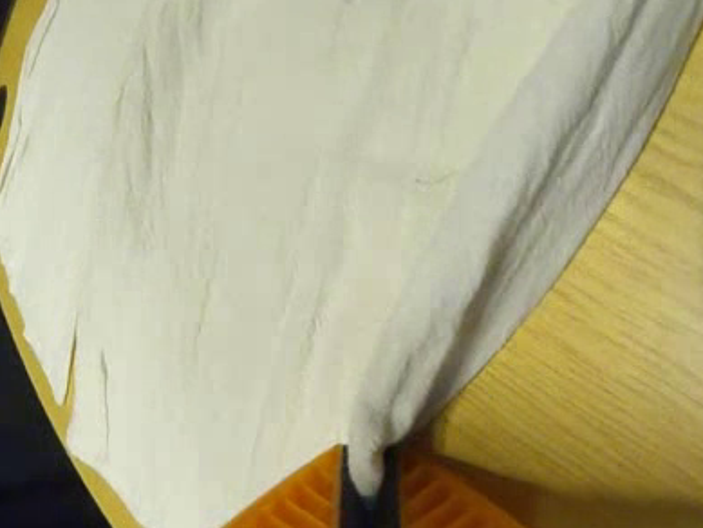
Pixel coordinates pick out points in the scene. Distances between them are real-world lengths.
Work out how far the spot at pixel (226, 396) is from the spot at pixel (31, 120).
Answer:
31.5 cm
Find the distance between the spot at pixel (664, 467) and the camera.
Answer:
9.8 cm
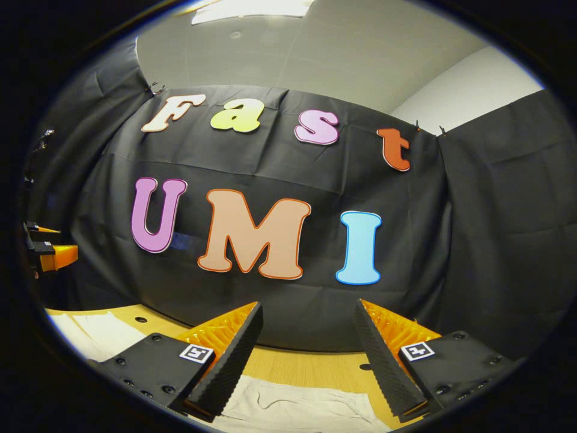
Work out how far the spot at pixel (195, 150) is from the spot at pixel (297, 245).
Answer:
55.6 cm
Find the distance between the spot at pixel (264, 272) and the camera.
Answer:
62.1 cm
